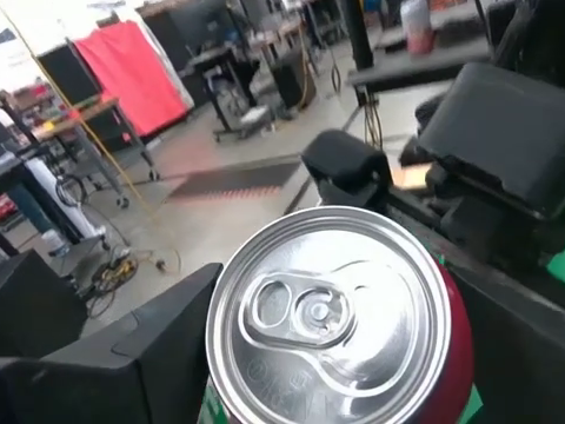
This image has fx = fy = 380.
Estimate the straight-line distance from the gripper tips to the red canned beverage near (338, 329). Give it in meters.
0.029 meters
